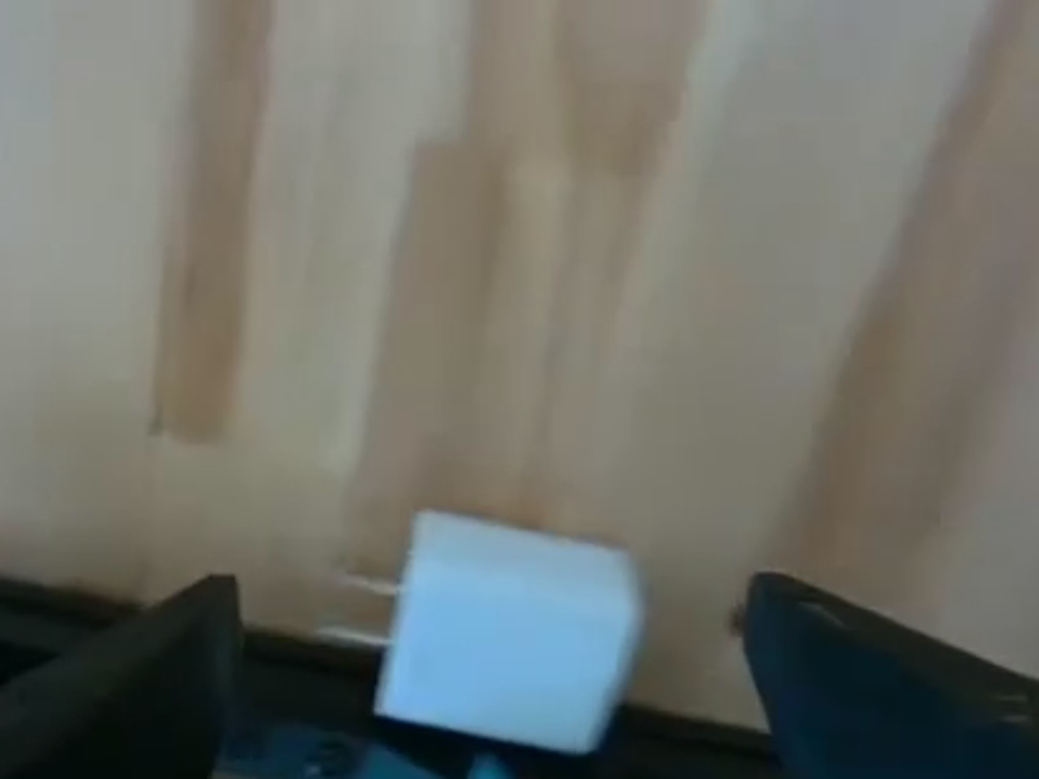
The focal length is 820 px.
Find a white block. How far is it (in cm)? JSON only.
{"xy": [519, 620], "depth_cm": 15.3}
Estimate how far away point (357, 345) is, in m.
0.16
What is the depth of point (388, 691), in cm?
15.8
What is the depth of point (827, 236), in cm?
14.3
